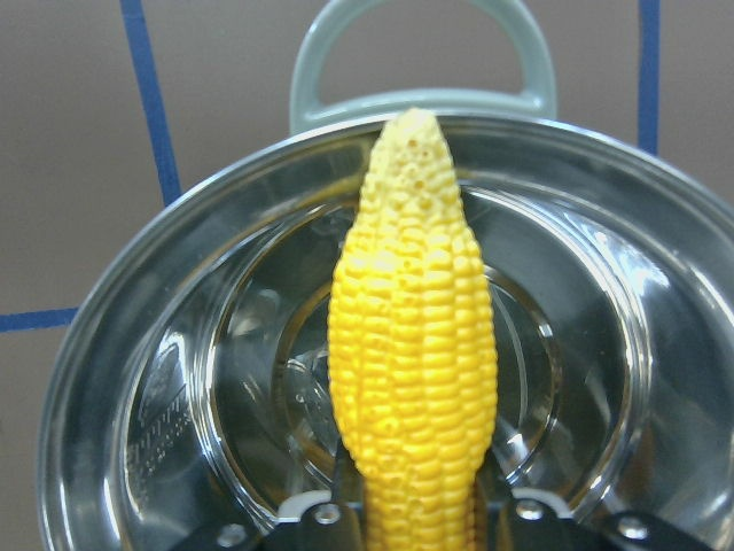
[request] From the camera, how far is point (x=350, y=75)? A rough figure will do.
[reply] Point (x=350, y=75) is at a depth of 25 cm.
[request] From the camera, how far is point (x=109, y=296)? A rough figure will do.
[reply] Point (x=109, y=296) is at a depth of 14 cm.
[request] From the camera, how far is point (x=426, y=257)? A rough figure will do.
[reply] Point (x=426, y=257) is at a depth of 14 cm.
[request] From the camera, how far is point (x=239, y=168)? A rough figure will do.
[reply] Point (x=239, y=168) is at a depth of 13 cm.
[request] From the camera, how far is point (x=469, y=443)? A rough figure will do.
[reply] Point (x=469, y=443) is at a depth of 14 cm.
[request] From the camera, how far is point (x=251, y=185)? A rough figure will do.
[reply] Point (x=251, y=185) is at a depth of 14 cm.
